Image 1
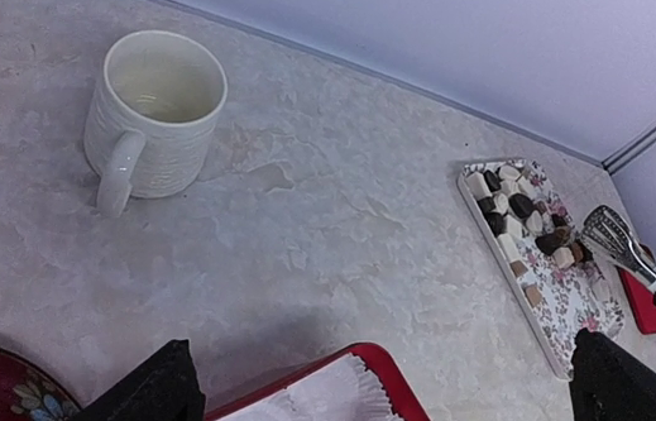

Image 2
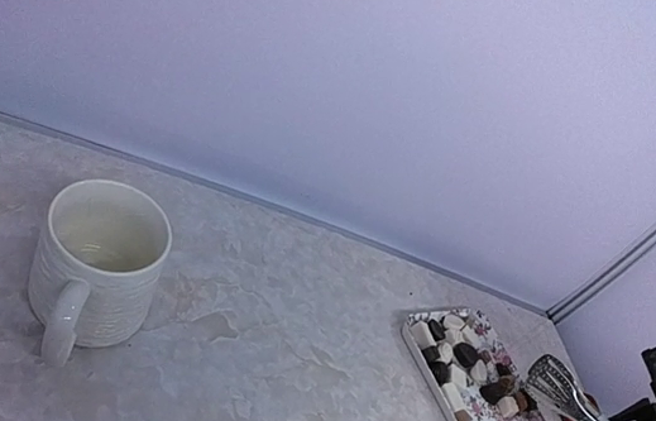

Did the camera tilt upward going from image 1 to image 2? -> Yes
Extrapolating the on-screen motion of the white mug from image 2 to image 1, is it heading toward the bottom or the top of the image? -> The top
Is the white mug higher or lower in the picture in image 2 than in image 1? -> Lower
